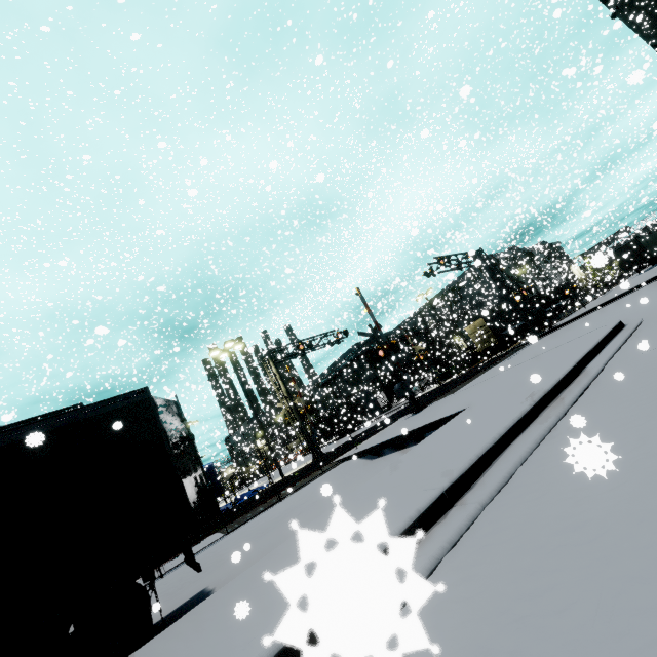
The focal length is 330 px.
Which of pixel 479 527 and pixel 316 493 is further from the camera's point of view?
pixel 316 493

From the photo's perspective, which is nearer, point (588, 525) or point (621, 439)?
point (588, 525)

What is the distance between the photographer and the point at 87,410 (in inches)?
226

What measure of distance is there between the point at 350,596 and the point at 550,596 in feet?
8.33

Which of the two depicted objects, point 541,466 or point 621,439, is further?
point 541,466

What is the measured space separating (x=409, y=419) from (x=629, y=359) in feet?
32.8

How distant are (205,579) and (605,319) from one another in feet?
58.6

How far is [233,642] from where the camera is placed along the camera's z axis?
2.85 meters

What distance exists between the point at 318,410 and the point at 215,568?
5447 cm

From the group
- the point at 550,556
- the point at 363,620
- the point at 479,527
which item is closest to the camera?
the point at 363,620

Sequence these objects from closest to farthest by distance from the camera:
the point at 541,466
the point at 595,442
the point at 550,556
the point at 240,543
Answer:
1. the point at 595,442
2. the point at 550,556
3. the point at 541,466
4. the point at 240,543

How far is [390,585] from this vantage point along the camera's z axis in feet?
0.68

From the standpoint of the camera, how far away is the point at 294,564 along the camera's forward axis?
3965mm

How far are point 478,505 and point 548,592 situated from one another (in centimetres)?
148

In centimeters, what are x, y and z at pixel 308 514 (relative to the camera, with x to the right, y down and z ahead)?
(-55, 513, 905)

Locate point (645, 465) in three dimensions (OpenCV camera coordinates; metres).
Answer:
(2.55, 1.10, 2.65)

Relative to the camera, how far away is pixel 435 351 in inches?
2197

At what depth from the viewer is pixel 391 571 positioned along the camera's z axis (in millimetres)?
211

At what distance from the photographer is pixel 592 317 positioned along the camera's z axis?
19.0m

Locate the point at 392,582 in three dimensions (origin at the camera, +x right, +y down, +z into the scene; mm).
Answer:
(41, 162, 209)

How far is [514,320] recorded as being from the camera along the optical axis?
39125mm

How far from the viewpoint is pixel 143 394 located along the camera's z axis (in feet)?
20.3

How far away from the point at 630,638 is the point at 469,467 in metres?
2.67
